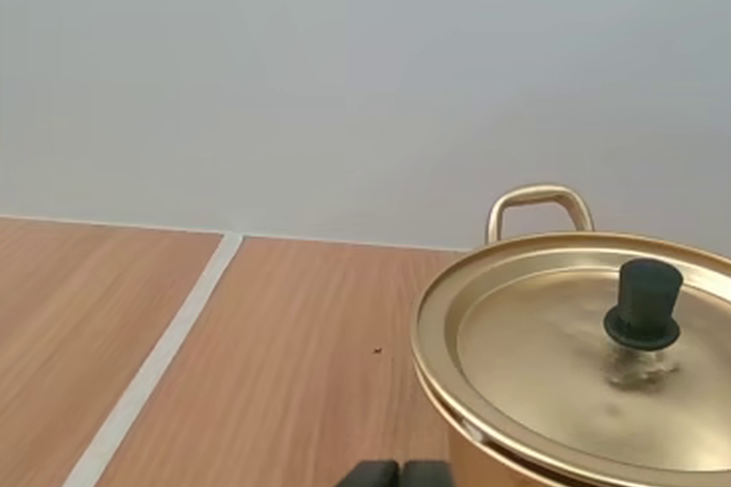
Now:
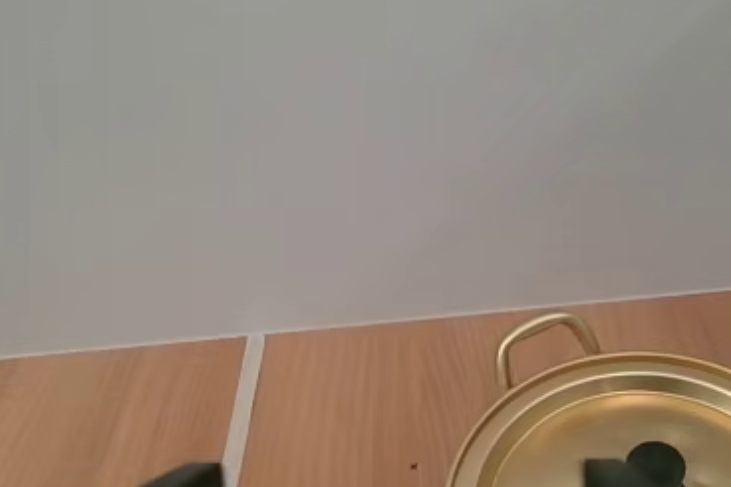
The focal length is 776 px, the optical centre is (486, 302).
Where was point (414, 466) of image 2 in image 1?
[377, 351]
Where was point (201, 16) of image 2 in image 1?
out of view
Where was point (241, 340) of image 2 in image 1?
[217, 236]
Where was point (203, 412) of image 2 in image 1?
[163, 281]
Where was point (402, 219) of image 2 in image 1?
[410, 122]
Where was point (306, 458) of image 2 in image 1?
[264, 330]
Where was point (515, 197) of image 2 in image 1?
[526, 119]
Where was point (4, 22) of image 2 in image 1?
out of view
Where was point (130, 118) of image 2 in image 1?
out of view
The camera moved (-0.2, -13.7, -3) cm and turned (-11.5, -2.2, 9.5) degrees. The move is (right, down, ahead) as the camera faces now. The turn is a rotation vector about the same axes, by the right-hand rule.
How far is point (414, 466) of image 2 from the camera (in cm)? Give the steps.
Match in image 1: (377, 351)
Lens distortion: small
Without the rotation = (377, 351) rotated by (11.5, 2.2, -9.5) degrees = (403, 210)
Parallax in y = 210 - 466 = -256 px
Pixels from centre = 210 - 302 = -92 px
Depth = (focal length * move down - pixels from centre * move ahead) / parallax = (776 * (-13.7) - (-92) * (-3)) / (-256) = (-10631.2 - 276) / (-256) = -10907.2 / (-256) = 42.6 cm
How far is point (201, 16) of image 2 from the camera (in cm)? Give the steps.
Match in image 1: out of view, so can't triangulate
Depth by eye ≈ 36.5 cm
